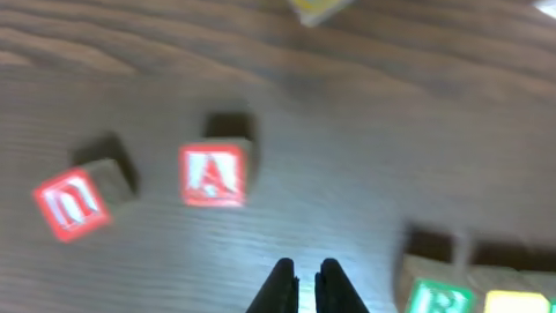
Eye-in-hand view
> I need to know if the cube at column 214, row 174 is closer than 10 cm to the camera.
no
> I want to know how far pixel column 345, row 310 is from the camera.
6.9 cm
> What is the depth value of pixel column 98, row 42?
21.5 cm
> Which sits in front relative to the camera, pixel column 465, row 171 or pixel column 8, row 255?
pixel column 465, row 171
